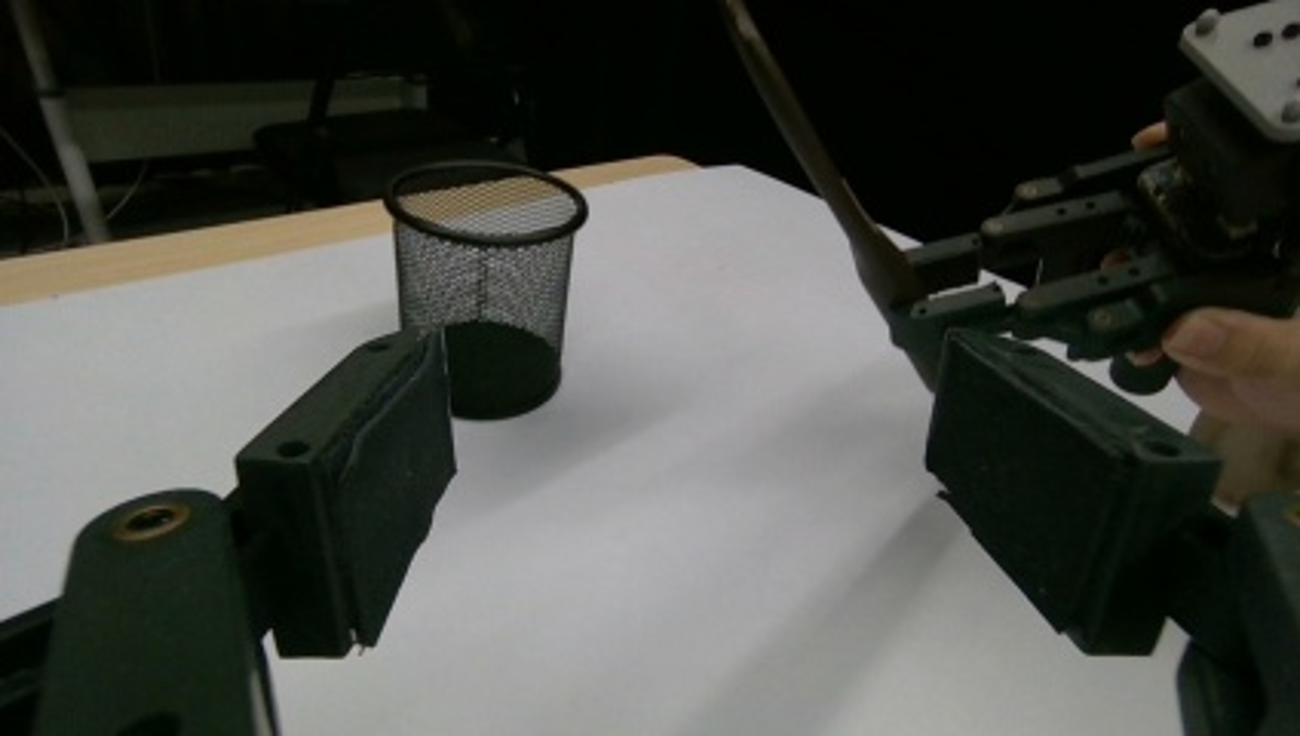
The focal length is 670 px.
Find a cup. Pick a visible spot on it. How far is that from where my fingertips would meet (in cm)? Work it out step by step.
Where the fingertips would meet: pixel (707, 380), depth ~ 11.2 cm
Cup: pixel (504, 289), depth ~ 28.9 cm
Forward = object depth - fingertip depth = 28.9 - 11.2 = 17.7 cm
Right of the fingertips ~ -7.2 cm
Down from the fingertips ~ -3.6 cm
Distance = sqrt(forward**2 + right**2 + down**2) = sqrt(17.7**2 + (-7.2)**2 + (-3.6)**2) = 19.4 cm
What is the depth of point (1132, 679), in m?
0.265
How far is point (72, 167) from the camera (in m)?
1.291
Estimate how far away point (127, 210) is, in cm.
164.9
